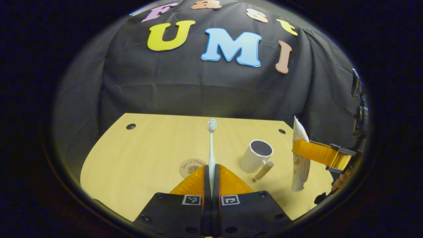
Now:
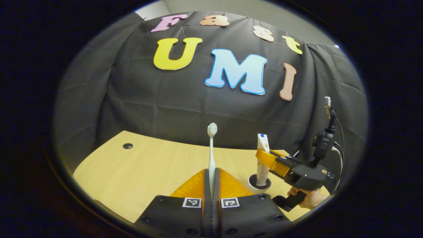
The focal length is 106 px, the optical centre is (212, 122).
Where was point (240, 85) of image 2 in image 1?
[236, 58]
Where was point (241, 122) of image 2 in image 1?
[239, 93]
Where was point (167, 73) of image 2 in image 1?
[162, 53]
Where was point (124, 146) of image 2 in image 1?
[127, 127]
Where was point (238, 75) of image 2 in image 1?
[233, 50]
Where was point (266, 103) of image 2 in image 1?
[263, 75]
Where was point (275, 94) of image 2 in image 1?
[270, 67]
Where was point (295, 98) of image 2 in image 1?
[292, 72]
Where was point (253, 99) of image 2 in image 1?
[250, 70]
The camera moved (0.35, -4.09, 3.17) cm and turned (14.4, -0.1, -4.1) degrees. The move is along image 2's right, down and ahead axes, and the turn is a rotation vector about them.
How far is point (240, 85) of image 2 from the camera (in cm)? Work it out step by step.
Match in image 1: (236, 58)
Lens distortion: too large to triangulate
Depth by eye ≈ 69.1 cm
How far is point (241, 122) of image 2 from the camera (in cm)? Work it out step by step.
Match in image 1: (239, 93)
Lens distortion: too large to triangulate
Depth by eye ≈ 76.0 cm
